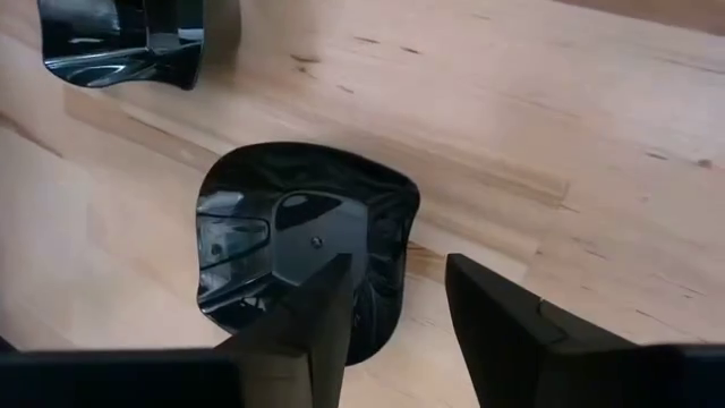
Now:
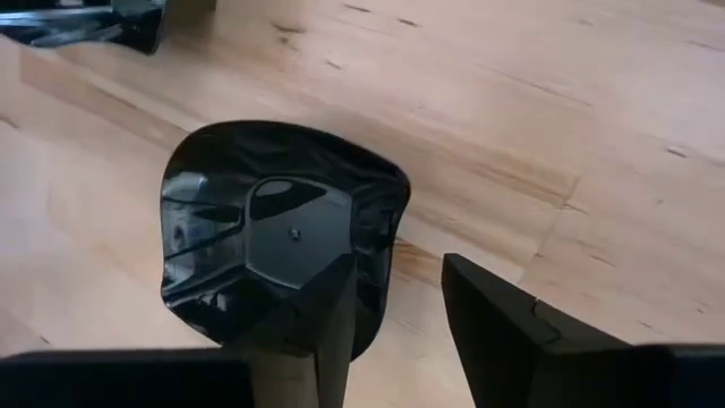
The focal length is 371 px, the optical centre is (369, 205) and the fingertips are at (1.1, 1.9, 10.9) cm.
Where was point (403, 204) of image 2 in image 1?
[414, 211]
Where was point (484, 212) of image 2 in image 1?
[487, 215]
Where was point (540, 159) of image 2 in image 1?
[537, 165]
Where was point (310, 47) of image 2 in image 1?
[326, 75]
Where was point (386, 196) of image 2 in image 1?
[398, 204]
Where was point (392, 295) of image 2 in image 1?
[407, 296]
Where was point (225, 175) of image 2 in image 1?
[257, 191]
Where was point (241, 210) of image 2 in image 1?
[268, 222]
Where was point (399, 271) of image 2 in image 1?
[415, 273]
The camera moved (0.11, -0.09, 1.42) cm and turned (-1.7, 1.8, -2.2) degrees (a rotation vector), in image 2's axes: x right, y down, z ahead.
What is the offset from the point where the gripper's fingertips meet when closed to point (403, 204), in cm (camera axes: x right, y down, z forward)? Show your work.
Same point in image 1: (414, 211)
Lens distortion: small
With the camera's turn undone = (414, 211) rotated by (1.7, -1.8, 2.2) degrees = (402, 201)
Disparity in y = 201 − 204 = -3 px, too small to triangulate
Depth by eye ≈ 10.9 cm
Right of the camera = (x − centre x) × depth / focal length = (403 − 369) × 10.9 / 371 = 1.0 cm
Down from the camera = (y − centre y) × depth / focal length = (204 − 205) × 10.9 / 371 = 0.0 cm
Offset = (right, down, depth) − fingertips = (1.0, 0.0, 10.9) − (1.1, 1.9, 10.9) = (-0.1, -1.9, 0.0) cm
Between the fingers? maybe
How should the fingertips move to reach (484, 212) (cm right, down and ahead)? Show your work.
Same point in image 1: (487, 215)
Lens distortion: small
With the camera's turn undone = (487, 215) rotated by (1.7, -1.8, 2.2) degrees = (474, 208)
Disparity in x = 474 − 484 = -10 px
Pixels from centre = 474 − 369 = 105 px
Depth = (focal length × move right − pixels from centre × move ahead) / disparity = (371 × 0.11 − 105 × 1.42) / (-10) = (40.81 − 149.1) / (-10) = -108.29 / (-10) = 10.8 cm
Right of the camera = (x − centre x) × depth / focal length = (484 − 369) × 10.8 / 371 = 3.3 cm
Down from the camera = (y − centre y) × depth / focal length = (212 − 205) × 10.8 / 371 = 0.2 cm
Offset = (right, down, depth) − fingertips = (3.3, 0.2, 10.8) − (1.1, 1.9, 10.9) = (2.2, -1.7, -0.1) cm
Between the fingers? maybe
